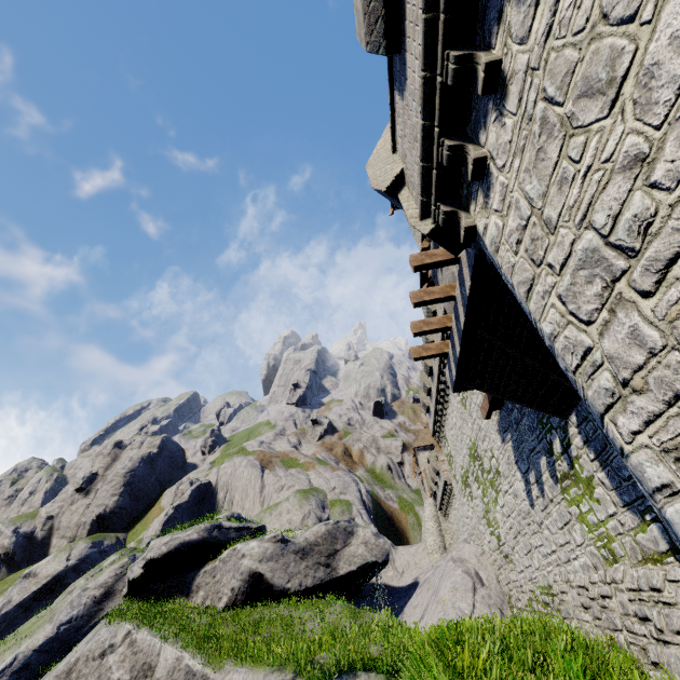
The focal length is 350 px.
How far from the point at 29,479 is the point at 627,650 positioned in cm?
10711

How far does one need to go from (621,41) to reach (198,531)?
3104 cm

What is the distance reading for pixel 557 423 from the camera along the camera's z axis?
430 inches

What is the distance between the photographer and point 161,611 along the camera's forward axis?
21.0 metres

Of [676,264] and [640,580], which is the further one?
[640,580]

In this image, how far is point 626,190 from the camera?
247 centimetres

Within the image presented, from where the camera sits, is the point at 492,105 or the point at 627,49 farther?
the point at 492,105

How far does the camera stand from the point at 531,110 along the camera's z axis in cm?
340

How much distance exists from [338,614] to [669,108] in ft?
86.1

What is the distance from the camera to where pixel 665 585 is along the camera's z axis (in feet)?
24.1

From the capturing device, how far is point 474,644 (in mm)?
8241

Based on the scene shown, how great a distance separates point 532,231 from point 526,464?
13.0 m

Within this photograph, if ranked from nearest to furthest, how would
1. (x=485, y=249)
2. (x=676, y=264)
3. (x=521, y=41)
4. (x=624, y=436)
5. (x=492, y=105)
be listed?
(x=676, y=264) → (x=624, y=436) → (x=521, y=41) → (x=492, y=105) → (x=485, y=249)

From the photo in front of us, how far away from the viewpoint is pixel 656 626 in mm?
7439

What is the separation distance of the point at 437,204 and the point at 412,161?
1277mm

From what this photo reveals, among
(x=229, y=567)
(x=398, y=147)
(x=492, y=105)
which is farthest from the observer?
(x=229, y=567)

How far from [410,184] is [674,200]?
533cm

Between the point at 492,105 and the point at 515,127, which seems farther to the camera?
the point at 492,105

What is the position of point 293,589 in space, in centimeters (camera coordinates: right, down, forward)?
(-324, 1728, 2380)

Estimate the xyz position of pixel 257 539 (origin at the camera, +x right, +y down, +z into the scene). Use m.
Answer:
(-5.98, 14.45, 24.98)

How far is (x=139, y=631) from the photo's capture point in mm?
19702

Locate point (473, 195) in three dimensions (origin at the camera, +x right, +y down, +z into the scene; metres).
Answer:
(1.99, -2.15, 5.17)

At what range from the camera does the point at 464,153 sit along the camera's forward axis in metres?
4.87
